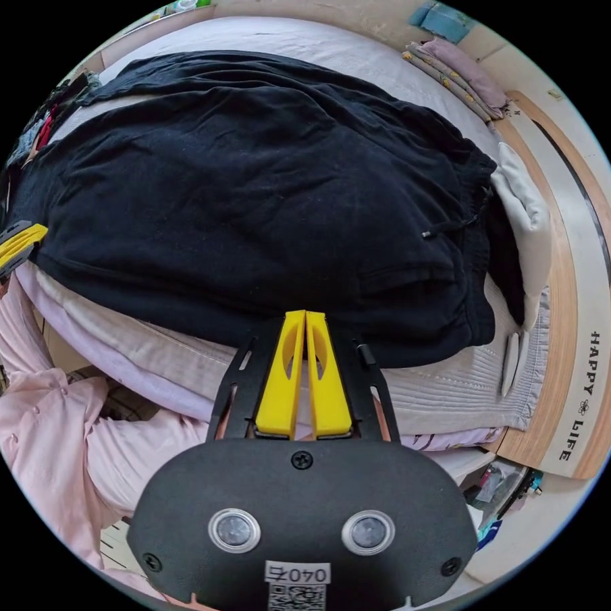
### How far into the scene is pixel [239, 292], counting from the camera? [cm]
15.4 cm

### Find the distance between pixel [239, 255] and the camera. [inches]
5.9 in

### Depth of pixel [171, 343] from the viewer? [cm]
15.3 cm

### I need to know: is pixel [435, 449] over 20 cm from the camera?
yes

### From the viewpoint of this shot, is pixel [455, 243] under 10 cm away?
no

